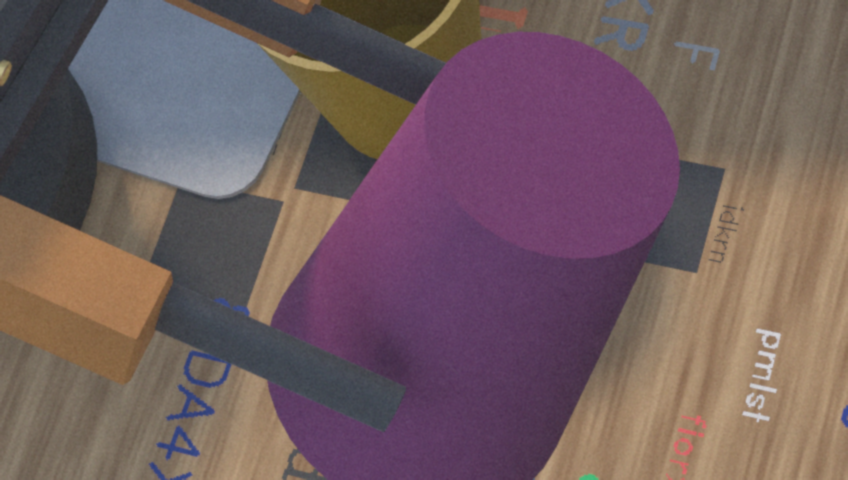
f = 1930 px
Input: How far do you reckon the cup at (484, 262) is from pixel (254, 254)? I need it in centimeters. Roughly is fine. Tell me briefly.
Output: Close to 36cm.
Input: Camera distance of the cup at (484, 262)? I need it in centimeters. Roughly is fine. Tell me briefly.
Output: I'd say 35cm.
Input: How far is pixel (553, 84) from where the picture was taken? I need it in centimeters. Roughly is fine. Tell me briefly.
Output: Looks like 36cm.
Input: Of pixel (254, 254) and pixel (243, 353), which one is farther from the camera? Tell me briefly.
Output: Pixel (254, 254) is deeper.
